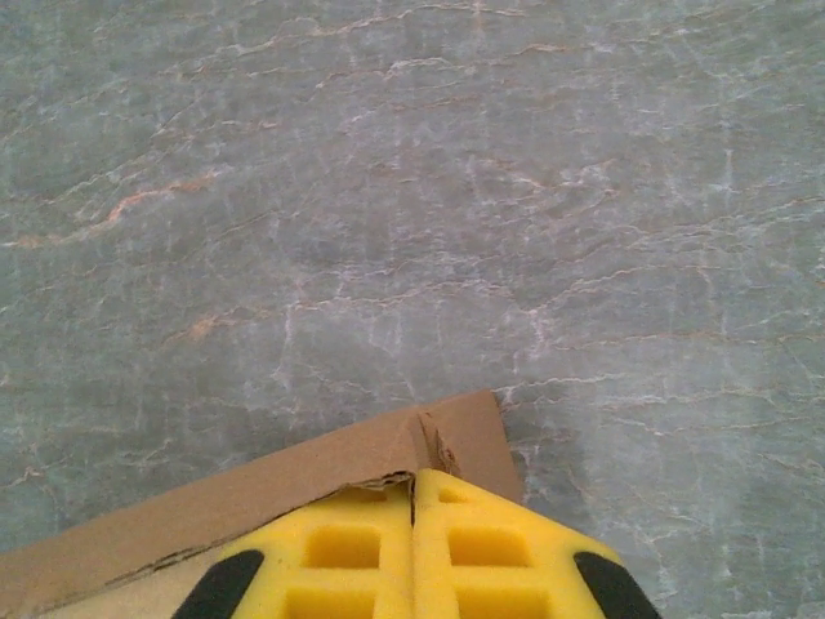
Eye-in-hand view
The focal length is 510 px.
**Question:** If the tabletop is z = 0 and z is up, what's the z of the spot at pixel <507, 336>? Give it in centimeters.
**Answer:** 0

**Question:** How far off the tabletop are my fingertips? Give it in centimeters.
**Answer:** 18

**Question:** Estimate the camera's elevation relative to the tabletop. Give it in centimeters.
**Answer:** 28

